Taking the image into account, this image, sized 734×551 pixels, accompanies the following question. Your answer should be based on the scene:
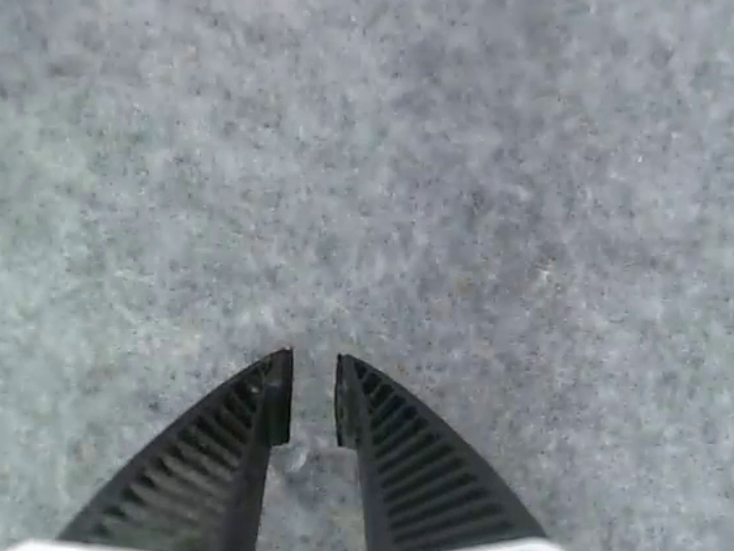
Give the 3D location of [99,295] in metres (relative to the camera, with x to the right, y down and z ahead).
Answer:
(-0.061, 0.005, 0.133)

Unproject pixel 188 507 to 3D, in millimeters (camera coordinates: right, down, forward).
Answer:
(-25, 33, 83)

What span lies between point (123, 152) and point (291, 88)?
4.3 centimetres

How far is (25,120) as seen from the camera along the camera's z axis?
0.134 meters

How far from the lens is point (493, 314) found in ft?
0.486

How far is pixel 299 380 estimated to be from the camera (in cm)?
13.9

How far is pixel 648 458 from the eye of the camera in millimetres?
153

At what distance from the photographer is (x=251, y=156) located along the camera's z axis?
5.57 inches

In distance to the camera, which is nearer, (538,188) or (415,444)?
(415,444)

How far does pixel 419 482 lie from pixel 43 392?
88mm

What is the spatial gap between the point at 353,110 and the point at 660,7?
0.299ft

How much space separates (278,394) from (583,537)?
3.53 inches

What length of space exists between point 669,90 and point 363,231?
0.306ft

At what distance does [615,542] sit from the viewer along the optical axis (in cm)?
15.0

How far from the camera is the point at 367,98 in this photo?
14.7cm

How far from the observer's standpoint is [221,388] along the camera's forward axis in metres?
0.112

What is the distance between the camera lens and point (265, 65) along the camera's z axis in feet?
0.472

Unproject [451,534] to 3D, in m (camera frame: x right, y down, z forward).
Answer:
(0.012, 0.036, 0.083)

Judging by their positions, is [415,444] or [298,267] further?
[298,267]

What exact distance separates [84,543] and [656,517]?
138 millimetres
